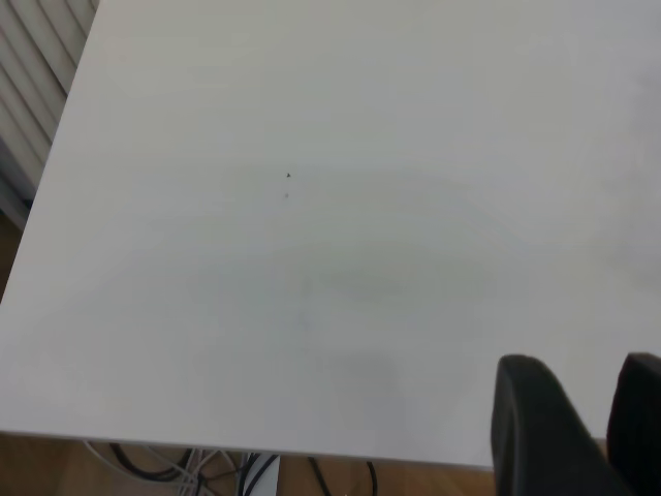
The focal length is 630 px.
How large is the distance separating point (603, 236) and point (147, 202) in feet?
1.29

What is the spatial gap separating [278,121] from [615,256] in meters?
0.32

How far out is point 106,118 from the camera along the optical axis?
0.61 m

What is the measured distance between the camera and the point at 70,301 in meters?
0.53

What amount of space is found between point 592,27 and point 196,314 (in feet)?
1.54

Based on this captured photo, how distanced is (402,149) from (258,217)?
0.14 metres

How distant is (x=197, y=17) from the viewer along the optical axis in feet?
2.16

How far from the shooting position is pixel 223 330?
1.672ft

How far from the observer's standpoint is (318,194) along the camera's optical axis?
0.56 metres

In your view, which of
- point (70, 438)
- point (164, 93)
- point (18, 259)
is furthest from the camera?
point (164, 93)

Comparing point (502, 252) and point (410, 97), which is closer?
point (502, 252)

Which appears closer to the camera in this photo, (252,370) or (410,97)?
(252,370)

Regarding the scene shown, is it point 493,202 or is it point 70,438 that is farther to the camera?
point 493,202

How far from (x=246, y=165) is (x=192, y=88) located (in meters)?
0.11

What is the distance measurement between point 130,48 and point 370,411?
1.426 ft

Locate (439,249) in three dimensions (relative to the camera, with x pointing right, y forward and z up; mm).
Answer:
(86, 532, 5)

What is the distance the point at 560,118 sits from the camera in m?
0.58

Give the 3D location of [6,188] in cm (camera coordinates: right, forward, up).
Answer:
(-66.8, 129.1, 13.5)

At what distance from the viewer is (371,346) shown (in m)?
0.50

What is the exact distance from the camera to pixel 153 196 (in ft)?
1.86

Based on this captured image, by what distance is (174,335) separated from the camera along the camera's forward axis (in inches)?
20.06

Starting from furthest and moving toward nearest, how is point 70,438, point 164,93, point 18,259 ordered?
point 164,93
point 18,259
point 70,438

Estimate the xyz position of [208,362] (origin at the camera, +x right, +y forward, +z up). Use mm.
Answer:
(-102, 499, -84)
